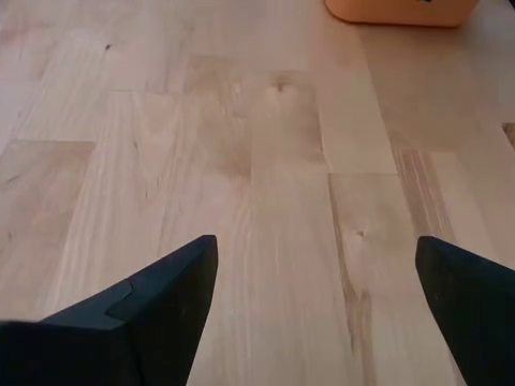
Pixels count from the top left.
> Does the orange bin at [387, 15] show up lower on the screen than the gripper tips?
no
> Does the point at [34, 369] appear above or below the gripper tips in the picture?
below
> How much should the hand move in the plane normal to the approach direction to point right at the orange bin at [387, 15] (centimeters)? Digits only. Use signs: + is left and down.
[-8.1, -10.3]
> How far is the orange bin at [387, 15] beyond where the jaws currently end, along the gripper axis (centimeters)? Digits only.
24.9
